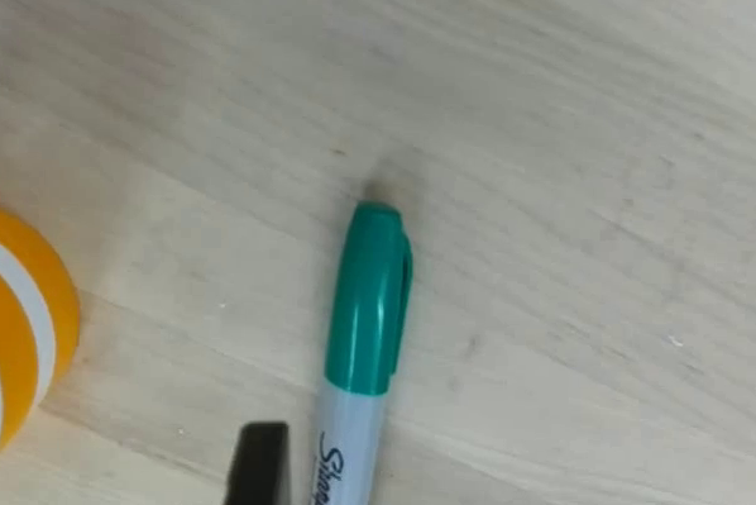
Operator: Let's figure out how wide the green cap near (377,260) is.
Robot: Probably around 2.0 cm.
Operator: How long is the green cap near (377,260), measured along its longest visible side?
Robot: Estimated 5.3 cm.
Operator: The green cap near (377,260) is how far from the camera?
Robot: It's roughly 24.6 cm from the lens.
